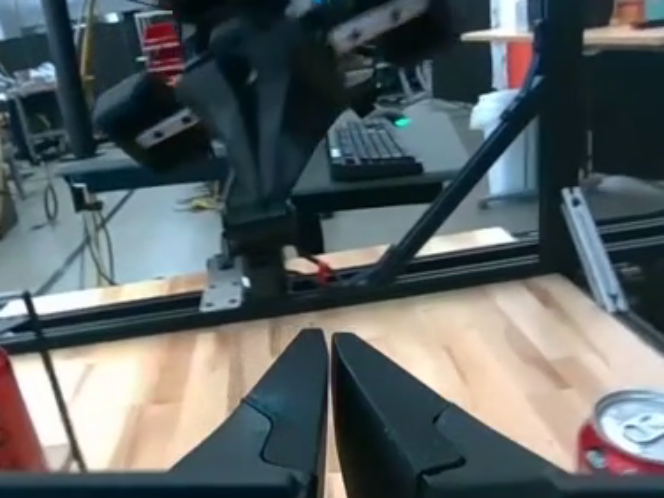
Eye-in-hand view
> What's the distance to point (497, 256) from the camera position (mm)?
749mm
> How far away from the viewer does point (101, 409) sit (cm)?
55.2cm
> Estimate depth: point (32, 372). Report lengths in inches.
24.8in
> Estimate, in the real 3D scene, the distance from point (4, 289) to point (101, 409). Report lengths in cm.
302.9cm
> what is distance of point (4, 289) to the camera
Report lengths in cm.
309.2cm
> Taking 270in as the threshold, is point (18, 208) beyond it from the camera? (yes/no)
No
